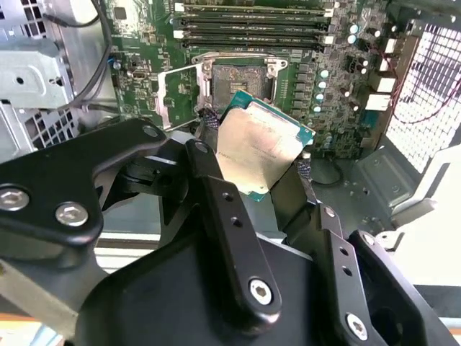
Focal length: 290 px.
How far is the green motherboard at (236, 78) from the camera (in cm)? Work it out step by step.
Real span ≈ 28.4 cm
Opposite edges: (112, 78), (367, 78)
Span in pixels = 367 - 112 = 255 px
Distance = focal length × real span / span in pixels = 290 × 28.4 / 255 = 32.3 cm
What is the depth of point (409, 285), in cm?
9.4
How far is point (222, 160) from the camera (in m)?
0.149
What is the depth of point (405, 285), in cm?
9.3
